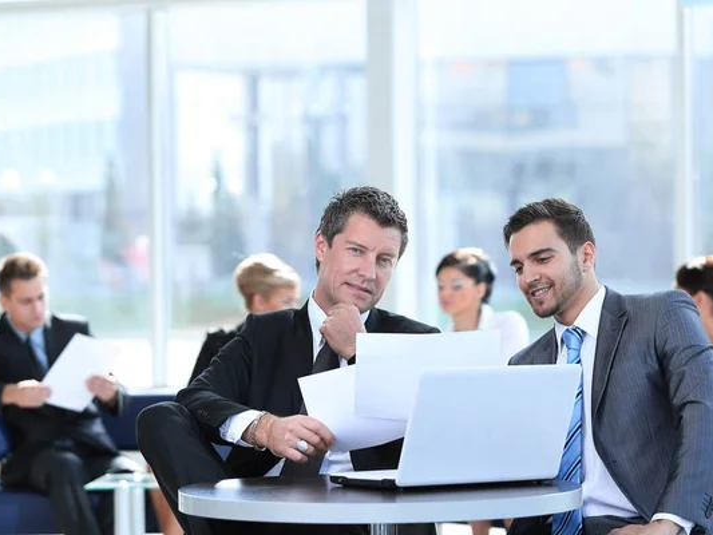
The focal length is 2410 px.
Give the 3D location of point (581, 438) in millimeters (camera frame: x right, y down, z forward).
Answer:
(485, 368, 5195)

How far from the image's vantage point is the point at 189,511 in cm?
415

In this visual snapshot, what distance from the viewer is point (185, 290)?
1430cm

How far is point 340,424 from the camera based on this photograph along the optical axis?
14.3ft

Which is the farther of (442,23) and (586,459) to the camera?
(442,23)

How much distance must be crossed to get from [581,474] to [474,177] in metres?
8.63

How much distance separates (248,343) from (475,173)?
8.43m

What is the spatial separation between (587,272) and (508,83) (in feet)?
27.1

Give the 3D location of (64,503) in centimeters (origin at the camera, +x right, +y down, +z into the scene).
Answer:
(-114, 92, 941)

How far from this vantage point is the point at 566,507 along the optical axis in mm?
4069

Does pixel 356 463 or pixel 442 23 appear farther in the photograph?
pixel 442 23

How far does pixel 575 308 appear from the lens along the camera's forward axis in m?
5.40

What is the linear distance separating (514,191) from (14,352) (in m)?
4.22

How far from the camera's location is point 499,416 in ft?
13.2

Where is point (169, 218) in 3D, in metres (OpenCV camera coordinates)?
(-1.11, -0.29, 14.24)

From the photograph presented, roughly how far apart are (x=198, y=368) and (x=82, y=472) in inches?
51.6

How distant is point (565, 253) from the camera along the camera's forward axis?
533 cm

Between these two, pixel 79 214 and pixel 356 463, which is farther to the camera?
pixel 79 214

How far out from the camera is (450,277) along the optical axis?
1141 centimetres

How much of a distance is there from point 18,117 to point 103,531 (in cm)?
525

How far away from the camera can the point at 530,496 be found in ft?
12.9
